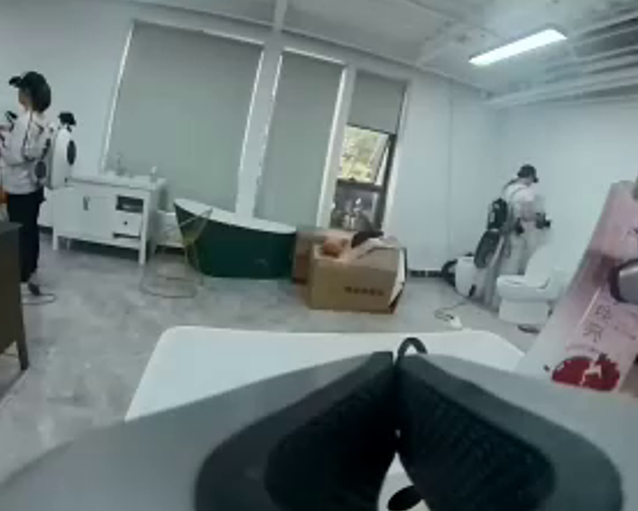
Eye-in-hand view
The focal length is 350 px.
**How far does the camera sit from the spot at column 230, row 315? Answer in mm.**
~2933mm

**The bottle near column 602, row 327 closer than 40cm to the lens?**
yes

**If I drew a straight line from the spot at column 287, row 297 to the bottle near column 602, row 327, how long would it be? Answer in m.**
~3.382m

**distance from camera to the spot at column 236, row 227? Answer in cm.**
~355.3cm

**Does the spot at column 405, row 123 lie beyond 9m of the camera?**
no

